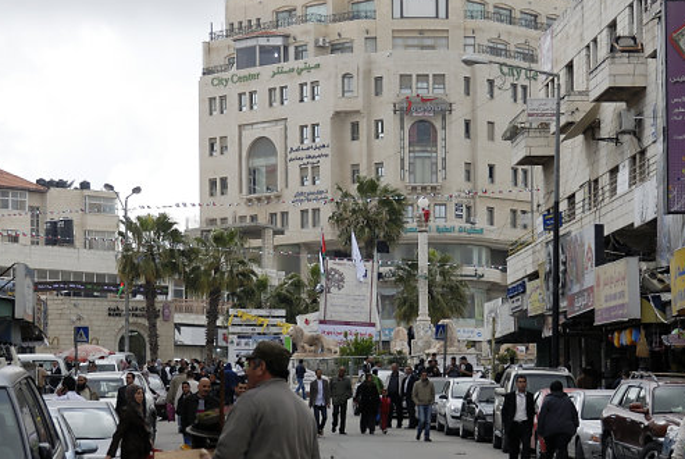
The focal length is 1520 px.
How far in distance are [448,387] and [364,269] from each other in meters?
23.2

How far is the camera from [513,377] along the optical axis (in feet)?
91.2

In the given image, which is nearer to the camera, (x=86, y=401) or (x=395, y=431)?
(x=86, y=401)

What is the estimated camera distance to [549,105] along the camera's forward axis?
48081 millimetres

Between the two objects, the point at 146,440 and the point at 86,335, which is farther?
the point at 86,335

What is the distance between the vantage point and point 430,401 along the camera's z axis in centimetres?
3794

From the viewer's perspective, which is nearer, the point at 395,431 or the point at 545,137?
the point at 395,431

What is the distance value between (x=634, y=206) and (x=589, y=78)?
621 cm

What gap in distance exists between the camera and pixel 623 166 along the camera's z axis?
155 feet

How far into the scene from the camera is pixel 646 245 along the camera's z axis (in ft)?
155

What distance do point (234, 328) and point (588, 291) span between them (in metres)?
25.8

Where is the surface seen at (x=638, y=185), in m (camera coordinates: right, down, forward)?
(8.63, -1.28, 44.28)

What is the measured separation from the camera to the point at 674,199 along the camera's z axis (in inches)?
1193

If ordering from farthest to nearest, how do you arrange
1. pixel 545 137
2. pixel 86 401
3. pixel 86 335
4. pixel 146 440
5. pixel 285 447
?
pixel 86 335 > pixel 545 137 > pixel 86 401 > pixel 146 440 > pixel 285 447

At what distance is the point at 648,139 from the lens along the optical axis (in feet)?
144

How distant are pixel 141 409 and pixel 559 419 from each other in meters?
10.0

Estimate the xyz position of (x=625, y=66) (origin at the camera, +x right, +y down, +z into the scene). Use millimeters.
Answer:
(8078, -4644, 43470)

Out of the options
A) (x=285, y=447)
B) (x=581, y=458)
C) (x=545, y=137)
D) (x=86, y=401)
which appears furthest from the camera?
(x=545, y=137)

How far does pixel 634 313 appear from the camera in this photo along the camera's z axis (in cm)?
3844

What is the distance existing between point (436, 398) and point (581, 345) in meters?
11.2

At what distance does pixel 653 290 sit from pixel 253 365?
103 ft

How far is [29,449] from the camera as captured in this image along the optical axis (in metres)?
9.53

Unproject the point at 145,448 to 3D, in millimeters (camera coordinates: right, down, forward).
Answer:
(-2405, 2667, 18507)
